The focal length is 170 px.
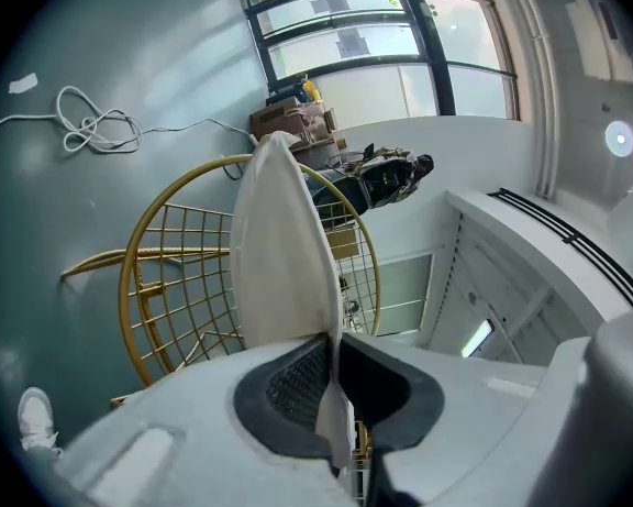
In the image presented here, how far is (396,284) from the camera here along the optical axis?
3.61m

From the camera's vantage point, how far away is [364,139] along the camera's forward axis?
2000 mm

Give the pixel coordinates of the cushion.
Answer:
(278, 250)

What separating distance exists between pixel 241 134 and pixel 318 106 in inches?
33.25

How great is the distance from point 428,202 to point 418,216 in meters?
0.28

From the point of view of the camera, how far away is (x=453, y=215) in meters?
2.38

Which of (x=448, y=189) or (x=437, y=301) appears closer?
(x=448, y=189)

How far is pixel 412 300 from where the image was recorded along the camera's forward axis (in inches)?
154.93

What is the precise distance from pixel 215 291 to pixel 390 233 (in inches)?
107.76

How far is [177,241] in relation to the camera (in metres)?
0.59

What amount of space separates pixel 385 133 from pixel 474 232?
6.874 ft

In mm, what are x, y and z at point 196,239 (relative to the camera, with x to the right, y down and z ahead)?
(-558, -67, 687)

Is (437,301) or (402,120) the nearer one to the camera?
(402,120)

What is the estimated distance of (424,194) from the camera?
2.29 metres

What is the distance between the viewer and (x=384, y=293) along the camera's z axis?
12.524ft

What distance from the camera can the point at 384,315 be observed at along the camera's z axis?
4358mm

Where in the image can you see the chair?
(167, 261)

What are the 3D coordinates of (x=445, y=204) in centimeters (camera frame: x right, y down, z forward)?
(218.5, -86.1, 231.0)

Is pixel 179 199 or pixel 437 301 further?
pixel 437 301
